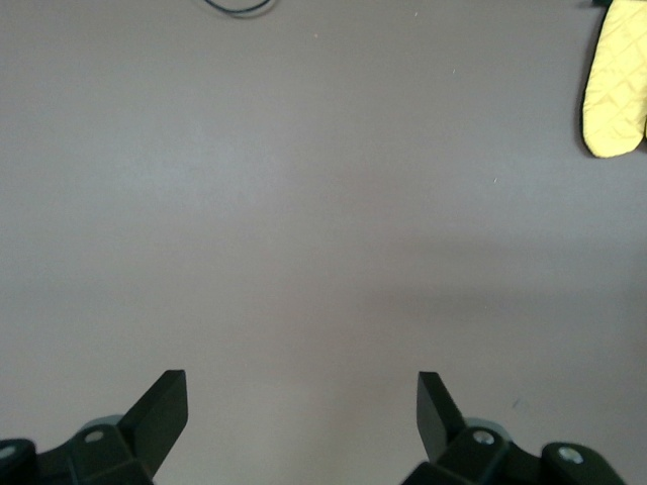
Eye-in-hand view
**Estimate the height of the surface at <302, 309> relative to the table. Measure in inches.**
0.0 in

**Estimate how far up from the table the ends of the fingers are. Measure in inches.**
18.4 in

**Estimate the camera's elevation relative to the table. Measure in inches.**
24.6 in

